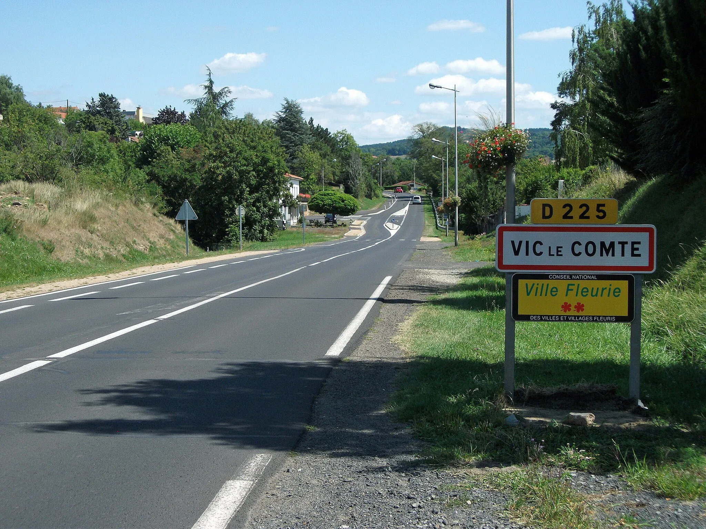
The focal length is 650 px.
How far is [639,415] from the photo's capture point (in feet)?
18.7

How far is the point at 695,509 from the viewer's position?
3869 mm

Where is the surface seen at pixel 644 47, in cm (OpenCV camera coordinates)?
(735, -549, 1647)

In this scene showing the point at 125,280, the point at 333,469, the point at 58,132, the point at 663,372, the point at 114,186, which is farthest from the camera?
the point at 58,132

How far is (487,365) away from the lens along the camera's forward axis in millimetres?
7770

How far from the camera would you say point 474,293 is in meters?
14.9

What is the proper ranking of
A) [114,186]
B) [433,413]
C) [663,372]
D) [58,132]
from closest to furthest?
[433,413] → [663,372] → [114,186] → [58,132]

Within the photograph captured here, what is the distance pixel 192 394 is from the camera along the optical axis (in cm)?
689

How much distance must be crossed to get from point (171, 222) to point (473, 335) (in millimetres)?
36649

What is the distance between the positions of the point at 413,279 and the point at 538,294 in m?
14.1

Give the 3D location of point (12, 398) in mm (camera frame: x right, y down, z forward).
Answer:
(-3476, 1376, 6680)

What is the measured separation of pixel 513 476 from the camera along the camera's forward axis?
14.5ft

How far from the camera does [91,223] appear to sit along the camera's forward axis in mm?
32906

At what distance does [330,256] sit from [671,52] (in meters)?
23.3

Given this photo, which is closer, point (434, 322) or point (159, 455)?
point (159, 455)

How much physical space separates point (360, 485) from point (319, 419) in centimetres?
169

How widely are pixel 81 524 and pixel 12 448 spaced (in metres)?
1.71

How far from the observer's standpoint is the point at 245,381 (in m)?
7.48

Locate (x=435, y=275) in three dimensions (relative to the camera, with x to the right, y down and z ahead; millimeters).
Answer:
(2756, 374, 21812)

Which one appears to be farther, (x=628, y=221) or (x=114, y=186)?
(x=114, y=186)

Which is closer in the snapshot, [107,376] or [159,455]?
[159,455]

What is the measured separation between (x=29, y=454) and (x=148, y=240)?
34.2 metres

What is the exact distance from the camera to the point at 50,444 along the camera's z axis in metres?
5.34
